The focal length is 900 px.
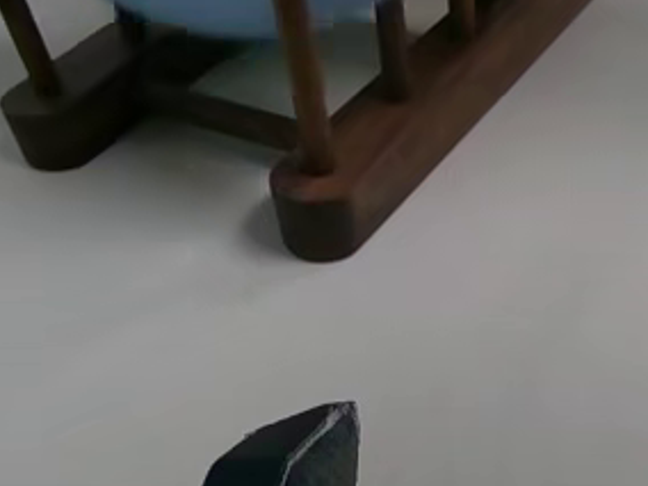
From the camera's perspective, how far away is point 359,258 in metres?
0.23

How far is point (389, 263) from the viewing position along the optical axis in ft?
0.75

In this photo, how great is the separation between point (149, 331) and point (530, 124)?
127 mm

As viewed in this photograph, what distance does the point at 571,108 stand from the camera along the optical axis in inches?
10.75

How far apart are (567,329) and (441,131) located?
8.0 centimetres

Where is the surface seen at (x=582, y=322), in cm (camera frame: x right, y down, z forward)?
(6.0, 1.8, 20.2)

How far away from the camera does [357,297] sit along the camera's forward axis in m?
0.22

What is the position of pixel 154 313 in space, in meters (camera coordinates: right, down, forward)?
(-0.040, 0.018, 0.227)

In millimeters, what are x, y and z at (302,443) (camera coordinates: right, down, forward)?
(-2, 19, 83)

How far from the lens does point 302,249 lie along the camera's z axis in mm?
233

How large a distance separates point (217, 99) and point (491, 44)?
8.2cm

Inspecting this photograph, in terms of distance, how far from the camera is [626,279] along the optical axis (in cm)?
21.0

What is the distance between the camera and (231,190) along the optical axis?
26.4 centimetres

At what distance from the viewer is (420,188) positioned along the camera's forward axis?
253 mm

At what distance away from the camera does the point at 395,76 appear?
0.819ft

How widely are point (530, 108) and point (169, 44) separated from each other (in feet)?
0.38
